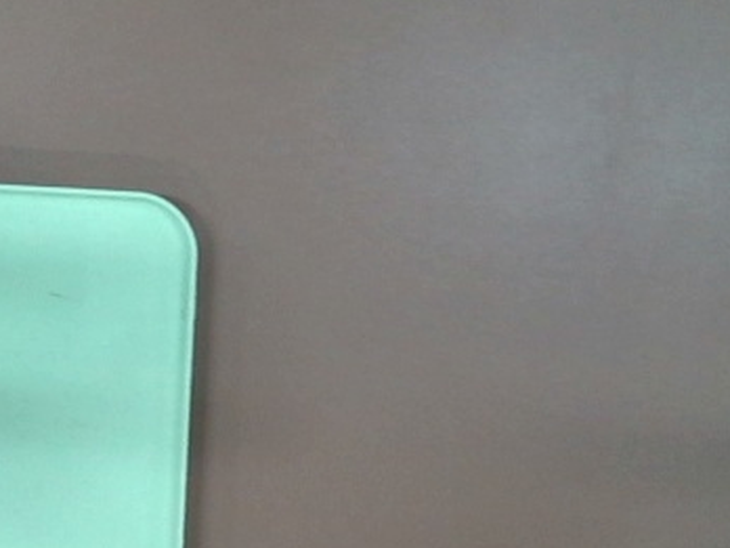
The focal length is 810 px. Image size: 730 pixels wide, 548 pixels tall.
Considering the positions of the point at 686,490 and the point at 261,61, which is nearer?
the point at 261,61

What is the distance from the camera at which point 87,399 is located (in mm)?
458

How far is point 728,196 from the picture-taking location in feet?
1.581

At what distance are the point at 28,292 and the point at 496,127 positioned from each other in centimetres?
28.1

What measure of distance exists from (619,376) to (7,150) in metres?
0.374

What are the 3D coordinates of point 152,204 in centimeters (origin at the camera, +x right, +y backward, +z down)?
(-12.0, -45.0, -3.9)

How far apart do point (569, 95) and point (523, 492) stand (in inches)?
8.98

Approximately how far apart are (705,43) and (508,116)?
11.1 cm

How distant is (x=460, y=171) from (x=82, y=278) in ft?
0.728

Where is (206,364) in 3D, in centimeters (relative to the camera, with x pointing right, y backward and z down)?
(-9.3, -46.6, 5.3)

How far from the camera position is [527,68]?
465 mm

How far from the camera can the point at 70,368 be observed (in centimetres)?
45.5

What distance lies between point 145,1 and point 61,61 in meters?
0.058

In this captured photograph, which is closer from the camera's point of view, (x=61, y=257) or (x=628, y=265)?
(x=61, y=257)

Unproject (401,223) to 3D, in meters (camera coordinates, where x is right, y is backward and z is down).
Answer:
(0.019, -0.468, -0.028)

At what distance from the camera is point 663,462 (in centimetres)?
49.6

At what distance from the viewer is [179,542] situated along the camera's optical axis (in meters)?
0.466

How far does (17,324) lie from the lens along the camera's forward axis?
45.0 cm

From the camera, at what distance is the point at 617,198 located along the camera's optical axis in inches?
18.77

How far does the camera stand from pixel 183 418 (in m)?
0.464

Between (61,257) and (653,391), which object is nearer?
(61,257)
